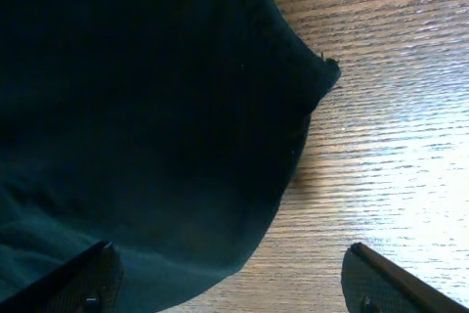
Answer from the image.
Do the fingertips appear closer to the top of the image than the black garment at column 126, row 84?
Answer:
no
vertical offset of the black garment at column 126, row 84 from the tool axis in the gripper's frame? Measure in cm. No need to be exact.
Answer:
up by 4
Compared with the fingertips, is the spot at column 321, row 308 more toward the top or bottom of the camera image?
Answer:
bottom
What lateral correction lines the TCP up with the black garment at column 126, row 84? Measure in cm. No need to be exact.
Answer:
left by 4
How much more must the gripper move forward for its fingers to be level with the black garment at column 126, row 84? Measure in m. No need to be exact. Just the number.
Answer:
0.04
